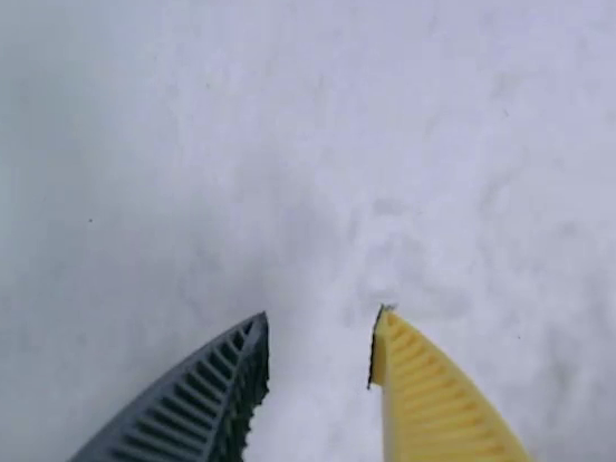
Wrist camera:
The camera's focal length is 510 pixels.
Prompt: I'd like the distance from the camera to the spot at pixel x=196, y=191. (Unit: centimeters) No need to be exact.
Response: Approx. 17 cm

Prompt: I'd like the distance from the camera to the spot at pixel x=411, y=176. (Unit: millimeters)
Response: Approx. 168 mm

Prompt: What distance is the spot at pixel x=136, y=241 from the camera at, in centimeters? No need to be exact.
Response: Approx. 17 cm

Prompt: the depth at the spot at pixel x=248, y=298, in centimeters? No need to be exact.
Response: Approx. 16 cm

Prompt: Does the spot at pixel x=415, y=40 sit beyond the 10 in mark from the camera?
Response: No

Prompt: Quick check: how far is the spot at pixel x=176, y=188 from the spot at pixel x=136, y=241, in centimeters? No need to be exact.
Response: Approx. 2 cm

